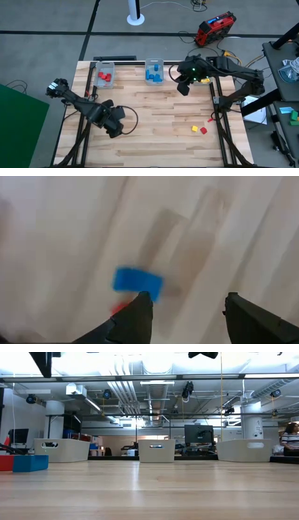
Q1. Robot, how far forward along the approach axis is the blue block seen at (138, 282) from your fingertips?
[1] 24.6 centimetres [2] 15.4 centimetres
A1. 2

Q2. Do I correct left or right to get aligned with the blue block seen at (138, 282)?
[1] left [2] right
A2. 1

